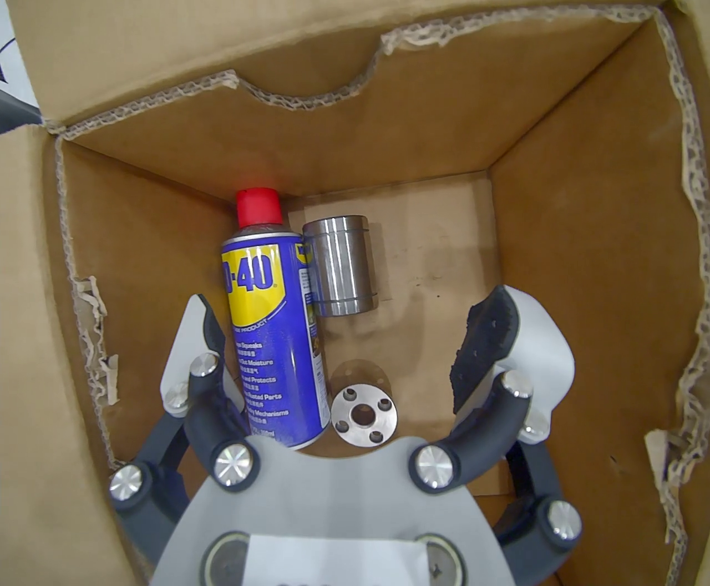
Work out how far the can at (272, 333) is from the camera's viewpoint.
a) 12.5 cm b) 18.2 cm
b) 18.2 cm
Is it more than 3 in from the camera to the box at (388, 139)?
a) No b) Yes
b) Yes
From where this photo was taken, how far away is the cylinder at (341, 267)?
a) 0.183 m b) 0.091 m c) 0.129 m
a) 0.183 m
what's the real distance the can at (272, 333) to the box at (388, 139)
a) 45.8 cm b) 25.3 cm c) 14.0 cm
c) 14.0 cm
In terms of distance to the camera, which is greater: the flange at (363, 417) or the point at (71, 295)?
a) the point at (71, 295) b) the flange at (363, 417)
b) the flange at (363, 417)
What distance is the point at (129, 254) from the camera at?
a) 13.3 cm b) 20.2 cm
a) 13.3 cm
